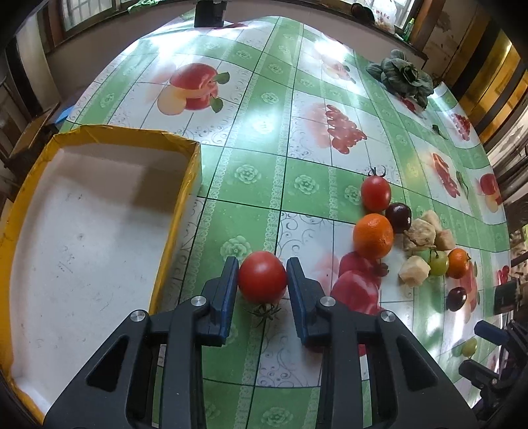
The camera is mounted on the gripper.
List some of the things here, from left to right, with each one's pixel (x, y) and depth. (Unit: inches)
- green leaf: [216, 104]; 7.9 in
- green leaf: [224, 78]; 8.2 in
- orange fruit: [373, 237]; 5.3 in
- dark purple grape: [399, 214]; 6.1 in
- beige food chunk: [413, 272]; 5.2 in
- beige food chunk: [421, 235]; 5.6 in
- beige food chunk: [430, 216]; 6.6 in

